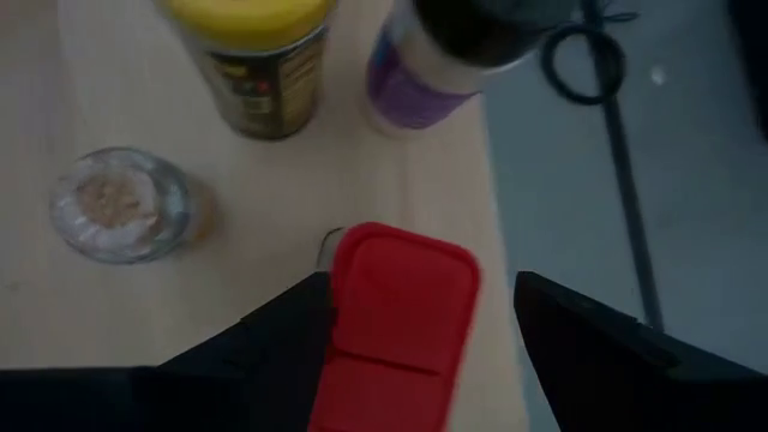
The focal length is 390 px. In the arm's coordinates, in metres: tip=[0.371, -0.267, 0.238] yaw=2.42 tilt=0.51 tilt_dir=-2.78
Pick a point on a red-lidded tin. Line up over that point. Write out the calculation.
Red-lidded tin: pixel (396, 315)
Where the gripper would land: (416, 281)
Gap right in the image ≈ -0.006 m
Gap up in the image ≈ -0.010 m
Image right, in the arm's axes = (cos(yaw), sin(yaw)) = (cos(2.42), sin(2.42)) = (-0.751, 0.661)
Image up, in the arm's axes = (-sin(yaw), cos(yaw)) = (-0.661, -0.751)
Move = gap right × image right + gap up × image up = -0.006 × (-0.751, 0.661) + (-0.010) × (-0.661, -0.751) = (0.011, 0.004) m
Target = tip + move = (0.371, -0.267) + (0.011, 0.004) = (0.382, -0.263) m
Distance to move = √(0.011² + 0.004²) = 0.012 m
Lined up already (within 0.02 m)? 0.012 < 0.02, so yes
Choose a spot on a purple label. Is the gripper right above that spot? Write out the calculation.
Purple label: pixel (423, 103)
Where the gripper would land: (416, 281)
Gap right in the image ≈ 0.011 m
Gap up in the image ≈ 0.064 m
Image right, in the arm's axes = (cos(yaw), sin(yaw)) = (cos(2.42), sin(2.42)) = (-0.751, 0.661)
Image up, in the arm's axes = (-sin(yaw), cos(yaw)) = (-0.661, -0.751)
Move = gap right × image right + gap up × image up = 0.011 × (-0.751, 0.661) + 0.064 × (-0.661, -0.751) = (-0.051, -0.041) m
Target = tip + move = (0.371, -0.267) + (-0.051, -0.041) = (0.320, -0.308) m
Distance to move = √((-0.051)² + (-0.041)²) = 0.065 m
Lined up (within 0.02 m)? 0.065 ≥ 0.02, so no
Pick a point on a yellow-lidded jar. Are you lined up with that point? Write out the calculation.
Yellow-lidded jar: pixel (257, 60)
Where the gripper would land: (416, 281)
Gap right in the image ≈ -0.046 m
Gap up in the image ≈ 0.057 m
Image right, in the arm's axes = (cos(yaw), sin(yaw)) = (cos(2.42), sin(2.42)) = (-0.751, 0.661)
Image up, in the arm's axes = (-sin(yaw), cos(yaw)) = (-0.661, -0.751)
Move = gap right × image right + gap up × image up = -0.046 × (-0.751, 0.661) + 0.057 × (-0.661, -0.751) = (-0.003, -0.073) m
Target = tip + move = (0.371, -0.267) + (-0.003, -0.073) = (0.368, -0.340) m
Distance to move = √((-0.003)² + (-0.073)²) = 0.073 m
Lined up (within 0.02 m)? 0.073 ≥ 0.02, so no
